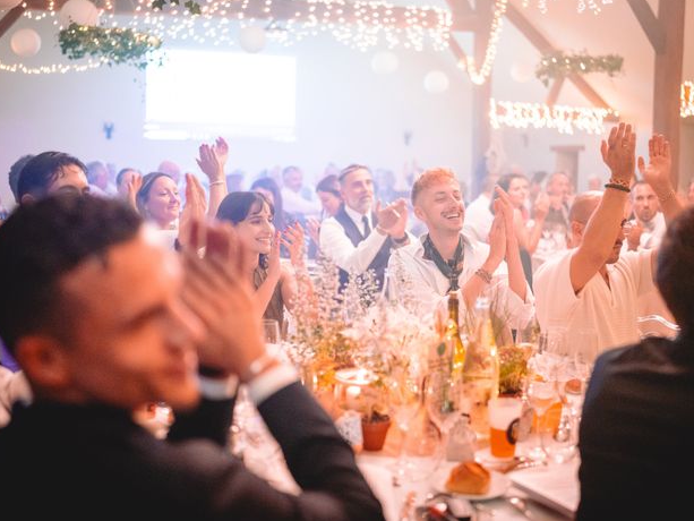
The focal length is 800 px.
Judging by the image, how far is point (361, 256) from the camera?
421 centimetres

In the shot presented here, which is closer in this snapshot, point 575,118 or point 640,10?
point 640,10

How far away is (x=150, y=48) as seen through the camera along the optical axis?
6.38m

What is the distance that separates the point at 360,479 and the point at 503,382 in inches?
46.6

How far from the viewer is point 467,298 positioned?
312cm

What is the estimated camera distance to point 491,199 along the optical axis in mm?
6439

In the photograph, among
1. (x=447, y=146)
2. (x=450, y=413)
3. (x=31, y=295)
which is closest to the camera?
(x=31, y=295)

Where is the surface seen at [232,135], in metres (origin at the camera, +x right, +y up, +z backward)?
(-1.76, 1.92, -12.33)

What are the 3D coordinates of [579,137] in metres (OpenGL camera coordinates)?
(3.48, 1.84, -12.01)

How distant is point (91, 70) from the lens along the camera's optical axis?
1224 centimetres

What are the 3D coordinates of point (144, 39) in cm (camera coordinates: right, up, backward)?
(-159, 173, -628)

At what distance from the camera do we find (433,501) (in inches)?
59.0

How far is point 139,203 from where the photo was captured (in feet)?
14.5

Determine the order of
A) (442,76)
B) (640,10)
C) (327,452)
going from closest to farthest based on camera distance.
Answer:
1. (327,452)
2. (640,10)
3. (442,76)

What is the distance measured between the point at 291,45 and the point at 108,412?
12.6 metres

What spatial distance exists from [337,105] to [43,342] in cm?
1275

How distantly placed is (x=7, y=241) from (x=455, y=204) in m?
2.78

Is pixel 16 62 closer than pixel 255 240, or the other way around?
pixel 255 240

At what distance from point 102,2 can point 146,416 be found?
6933mm

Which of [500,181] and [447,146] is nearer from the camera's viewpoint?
[500,181]

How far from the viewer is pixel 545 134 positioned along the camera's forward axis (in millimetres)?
12748

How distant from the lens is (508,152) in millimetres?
13076

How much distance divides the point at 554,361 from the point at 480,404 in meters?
0.22
